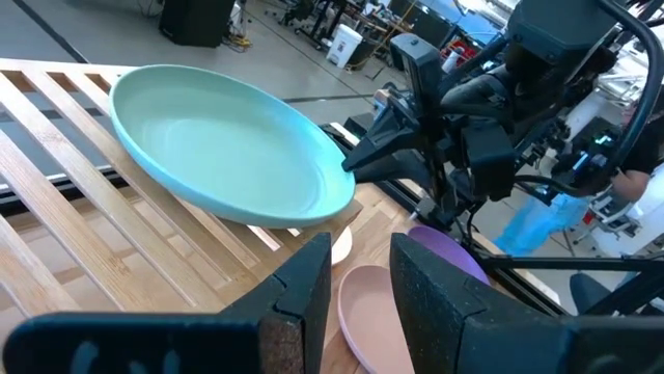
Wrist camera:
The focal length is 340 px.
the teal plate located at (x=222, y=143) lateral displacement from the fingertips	left by 106 mm
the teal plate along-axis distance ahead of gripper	185 mm
